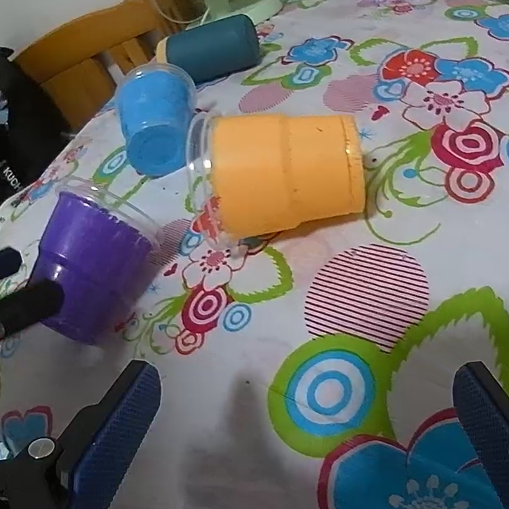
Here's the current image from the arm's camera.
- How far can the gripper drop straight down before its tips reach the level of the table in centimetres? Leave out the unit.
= 3.6
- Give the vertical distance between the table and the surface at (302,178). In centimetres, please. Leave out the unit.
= 4.3
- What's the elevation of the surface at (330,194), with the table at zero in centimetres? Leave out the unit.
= 3.0
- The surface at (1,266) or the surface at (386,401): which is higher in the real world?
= surface at (1,266)
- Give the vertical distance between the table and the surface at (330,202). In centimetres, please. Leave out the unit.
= 2.6
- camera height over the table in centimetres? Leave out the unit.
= 15.5
